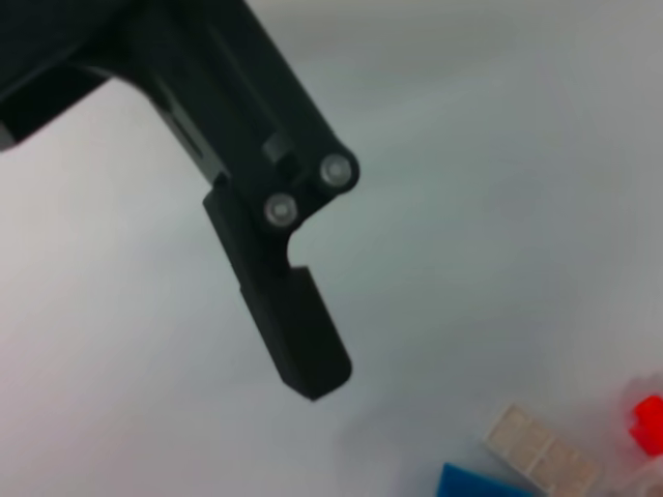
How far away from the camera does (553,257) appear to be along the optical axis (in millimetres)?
220

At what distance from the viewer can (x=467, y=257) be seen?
0.223m

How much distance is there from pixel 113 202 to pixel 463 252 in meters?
0.135

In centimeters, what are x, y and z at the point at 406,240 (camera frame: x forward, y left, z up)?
(22.8, -2.5, 0.4)

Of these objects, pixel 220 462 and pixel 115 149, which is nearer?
pixel 220 462

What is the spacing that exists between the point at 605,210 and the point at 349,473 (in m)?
0.127

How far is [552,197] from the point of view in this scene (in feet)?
0.745

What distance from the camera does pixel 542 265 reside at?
220 millimetres

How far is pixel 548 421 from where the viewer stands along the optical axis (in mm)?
204

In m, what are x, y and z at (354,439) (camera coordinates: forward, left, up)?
(0.209, -0.006, -0.062)

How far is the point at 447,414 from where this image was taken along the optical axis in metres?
0.208

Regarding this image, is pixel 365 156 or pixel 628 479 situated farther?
pixel 365 156

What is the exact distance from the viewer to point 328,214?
234 millimetres

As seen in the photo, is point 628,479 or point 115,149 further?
point 115,149

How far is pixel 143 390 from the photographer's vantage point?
0.222 meters

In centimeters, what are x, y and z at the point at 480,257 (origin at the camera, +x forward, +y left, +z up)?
(22.3, -5.0, -0.2)

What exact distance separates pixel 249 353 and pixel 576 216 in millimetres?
126

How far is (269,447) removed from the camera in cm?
21.1

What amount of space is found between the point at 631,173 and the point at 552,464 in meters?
0.106

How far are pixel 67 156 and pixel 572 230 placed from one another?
196 millimetres

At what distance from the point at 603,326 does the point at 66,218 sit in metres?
0.201
